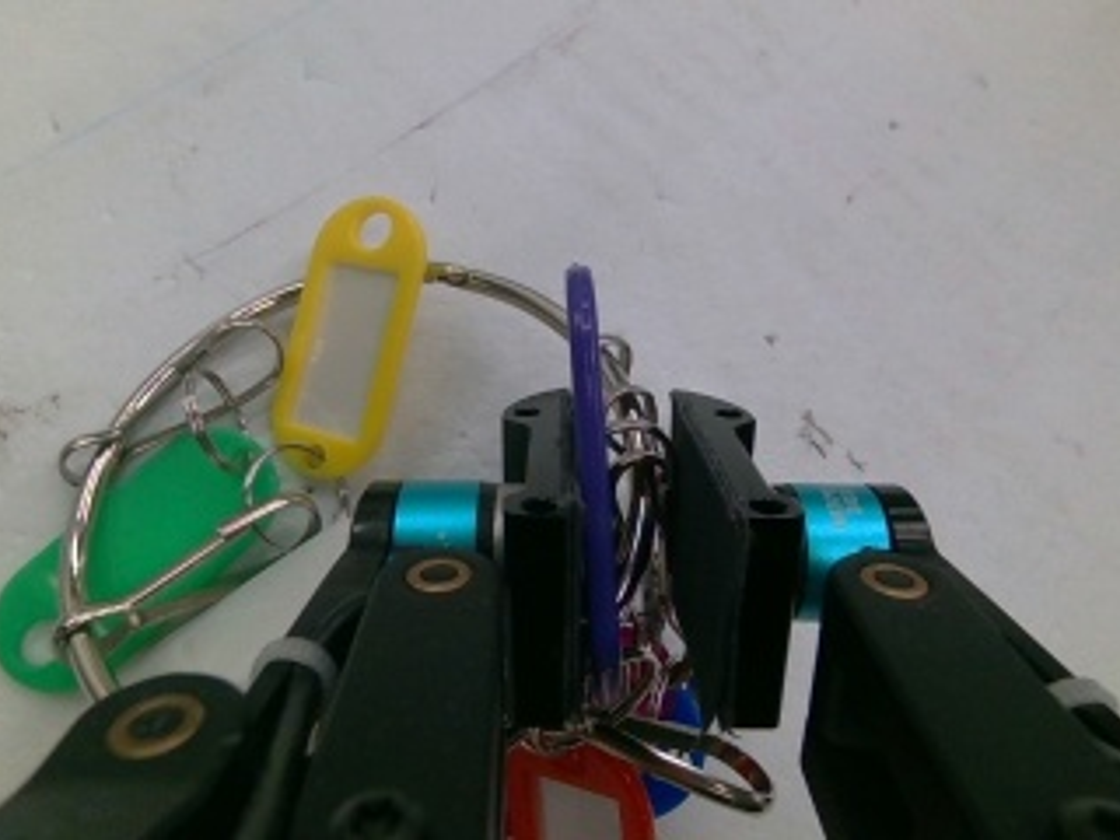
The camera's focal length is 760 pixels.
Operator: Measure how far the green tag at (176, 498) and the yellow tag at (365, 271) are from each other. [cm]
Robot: 4.8
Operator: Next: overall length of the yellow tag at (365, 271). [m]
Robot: 0.050
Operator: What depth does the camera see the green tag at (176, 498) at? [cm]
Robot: 12.1
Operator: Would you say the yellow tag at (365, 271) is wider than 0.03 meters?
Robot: nope
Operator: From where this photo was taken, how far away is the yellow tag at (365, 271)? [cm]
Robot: 12.7
